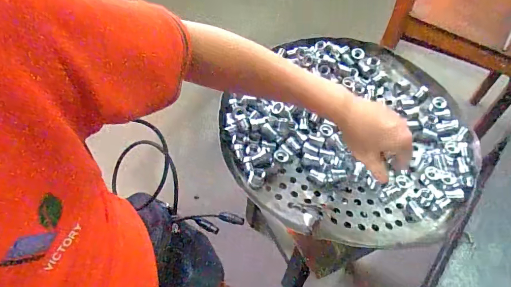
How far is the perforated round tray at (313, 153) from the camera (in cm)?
54.0
